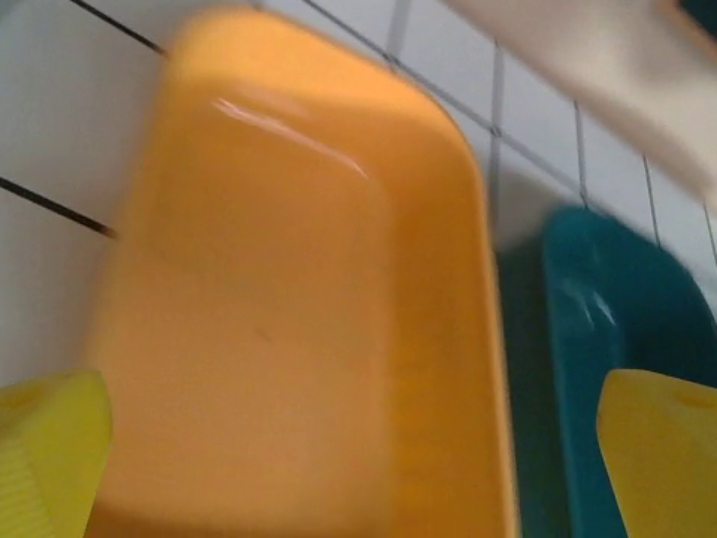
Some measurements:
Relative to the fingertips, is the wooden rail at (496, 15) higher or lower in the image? higher
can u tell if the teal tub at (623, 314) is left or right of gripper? right
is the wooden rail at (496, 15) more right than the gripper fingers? yes
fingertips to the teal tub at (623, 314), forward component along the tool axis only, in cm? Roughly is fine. 26 cm
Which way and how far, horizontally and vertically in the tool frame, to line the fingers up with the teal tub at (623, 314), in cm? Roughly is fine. 19 cm right, then 19 cm down
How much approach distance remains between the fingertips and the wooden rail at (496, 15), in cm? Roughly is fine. 43 cm
